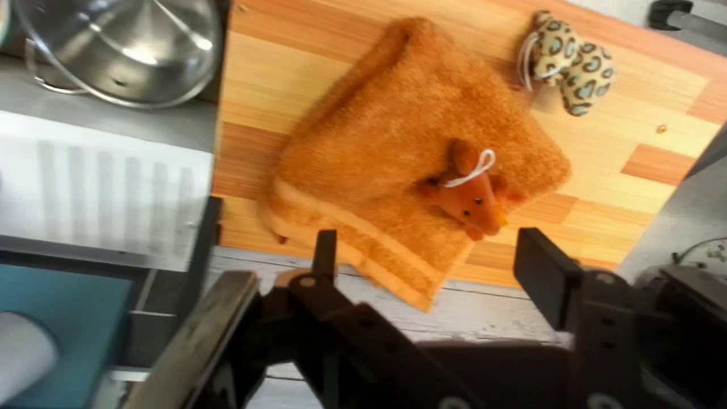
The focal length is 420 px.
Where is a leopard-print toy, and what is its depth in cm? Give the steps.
Pixel: (587, 71)
Opposite edges: (523, 41), (606, 92)
Apparent size = sqrt((606 - 523)^2 + (92 - 41)^2) = 97 px
True size ≈ 6.6 cm
Distance = focal length * true size / apparent size = 420 * 6.6 / 97 = 28.6 cm
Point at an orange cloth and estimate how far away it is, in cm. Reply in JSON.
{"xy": [397, 124], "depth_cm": 29.4}
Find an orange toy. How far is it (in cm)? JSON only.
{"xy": [474, 198], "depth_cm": 31.7}
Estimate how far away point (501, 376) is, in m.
0.084
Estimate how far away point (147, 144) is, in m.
0.298
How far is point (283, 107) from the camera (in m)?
0.295
